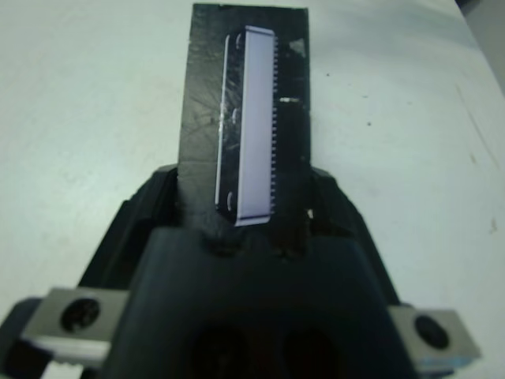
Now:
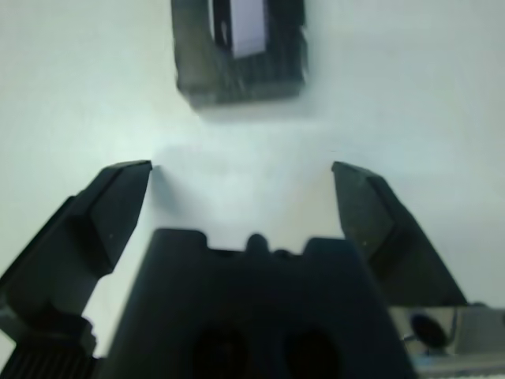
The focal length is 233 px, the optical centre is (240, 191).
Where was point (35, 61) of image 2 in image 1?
[29, 121]
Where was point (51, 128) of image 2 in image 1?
[14, 192]
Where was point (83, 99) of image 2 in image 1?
[65, 171]
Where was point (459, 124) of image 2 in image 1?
[436, 275]
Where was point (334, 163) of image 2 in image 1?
hidden
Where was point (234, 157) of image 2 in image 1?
hidden
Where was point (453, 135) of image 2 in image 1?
[431, 286]
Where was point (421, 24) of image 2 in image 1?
[399, 178]
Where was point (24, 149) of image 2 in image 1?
out of view
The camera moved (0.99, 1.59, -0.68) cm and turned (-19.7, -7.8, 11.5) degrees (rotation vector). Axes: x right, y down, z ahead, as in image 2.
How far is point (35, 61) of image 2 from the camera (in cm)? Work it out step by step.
In image 1: (29, 121)
Lens distortion: too large to triangulate
Estimated depth ~ 12.9 cm
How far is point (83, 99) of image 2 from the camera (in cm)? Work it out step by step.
In image 1: (65, 171)
Lens distortion: small
Corrected for the turn = (65, 171) rotated by (19.7, 7.8, -11.5) degrees = (93, 124)
Disparity in y = 124 - 99 = 25 px
Pixels from centre = 124 - 191 = -67 px
Depth = (focal length * move down - pixels from centre * move ahead) / disparity = (233 * 1.59 - (-67) * (-0.68)) / 25 = (370.47 - 45.56) / 25 = 324.91 / 25 = 13.0 cm
